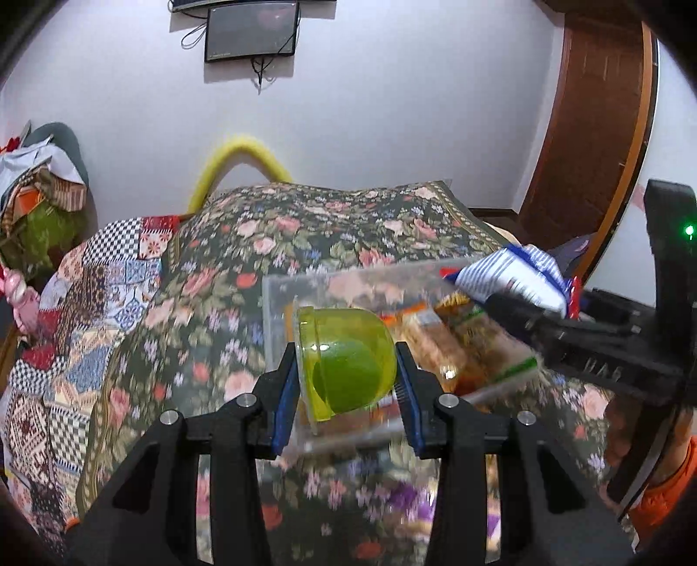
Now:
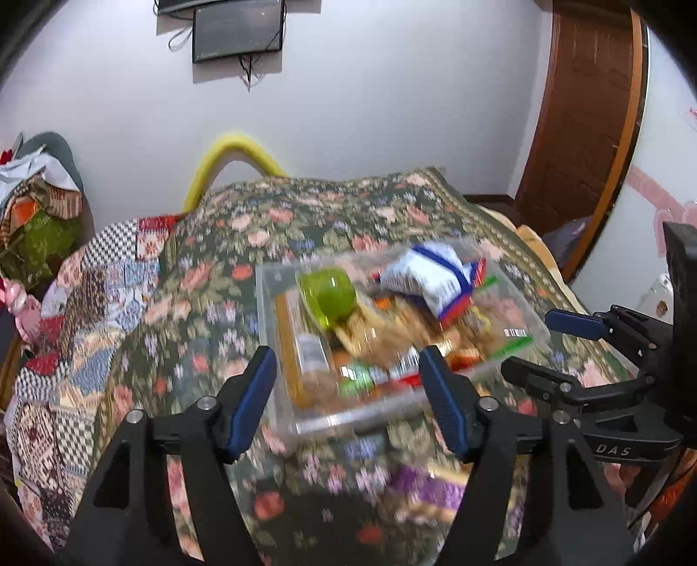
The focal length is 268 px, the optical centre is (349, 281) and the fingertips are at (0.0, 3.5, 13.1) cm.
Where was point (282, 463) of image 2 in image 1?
[281, 476]
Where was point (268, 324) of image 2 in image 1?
[272, 335]
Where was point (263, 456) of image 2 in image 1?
[262, 468]
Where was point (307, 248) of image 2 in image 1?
[314, 259]
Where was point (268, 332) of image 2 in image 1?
[273, 344]
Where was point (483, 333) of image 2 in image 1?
[487, 354]
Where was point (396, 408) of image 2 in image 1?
[399, 426]
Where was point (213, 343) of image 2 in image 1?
[215, 352]
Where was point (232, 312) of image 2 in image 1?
[235, 321]
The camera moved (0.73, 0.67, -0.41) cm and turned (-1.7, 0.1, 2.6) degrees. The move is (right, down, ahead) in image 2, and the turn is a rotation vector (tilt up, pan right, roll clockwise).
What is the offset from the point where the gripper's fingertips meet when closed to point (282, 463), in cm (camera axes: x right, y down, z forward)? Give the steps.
Match in image 1: (281, 476)
Lens distortion: too large to triangulate
Estimated depth ≈ 19.1 cm
Right of the camera ≈ -5.9 cm
Down from the camera ≈ 16.0 cm
From the fingertips = (right, down, depth) − fingertips = (-5.9, 16.0, 19.1) − (0.0, 3.5, 13.1) = (-5.9, 12.5, 6.0) cm
Between the fingers? no
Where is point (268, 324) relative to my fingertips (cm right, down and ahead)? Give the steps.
Match in image 1: (272, 335)
Lens distortion: small
Corrected for the turn = (272, 335) rotated by (1.7, -0.1, -2.6) degrees = (274, 330)
Parallax in x = 274 − 268 = 6 px, too small to triangulate
Estimated depth ≈ 20.7 cm
Right of the camera ≈ -6.5 cm
Down from the camera ≈ 3.4 cm
From the fingertips = (right, down, depth) − fingertips = (-6.5, 3.4, 20.7) − (0.0, 3.5, 13.1) = (-6.5, -0.1, 7.6) cm
Between the fingers? no
